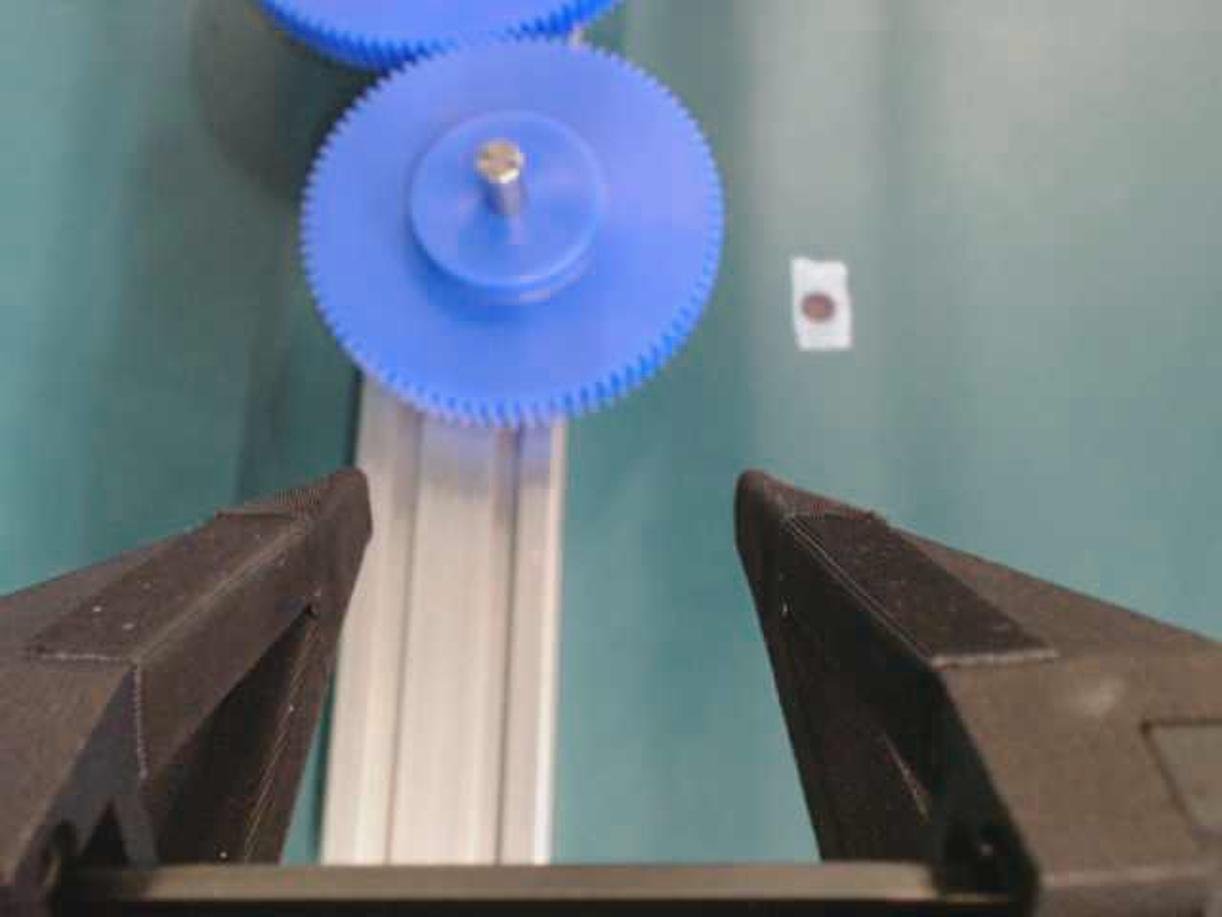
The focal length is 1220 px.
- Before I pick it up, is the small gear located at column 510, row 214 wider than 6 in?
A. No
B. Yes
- A
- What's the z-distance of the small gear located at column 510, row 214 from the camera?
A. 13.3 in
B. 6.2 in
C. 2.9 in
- A
